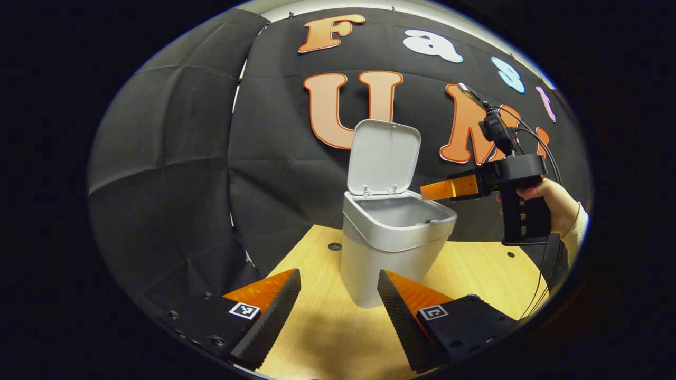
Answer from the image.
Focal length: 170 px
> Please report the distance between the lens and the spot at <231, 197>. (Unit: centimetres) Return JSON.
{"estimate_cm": 58.3}
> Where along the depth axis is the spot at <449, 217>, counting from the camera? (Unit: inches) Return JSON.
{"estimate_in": 12.2}
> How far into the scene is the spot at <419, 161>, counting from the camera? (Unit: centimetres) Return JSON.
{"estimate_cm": 50.2}
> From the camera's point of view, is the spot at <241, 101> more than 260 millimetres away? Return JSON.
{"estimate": true}
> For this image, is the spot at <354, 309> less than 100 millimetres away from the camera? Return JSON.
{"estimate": false}
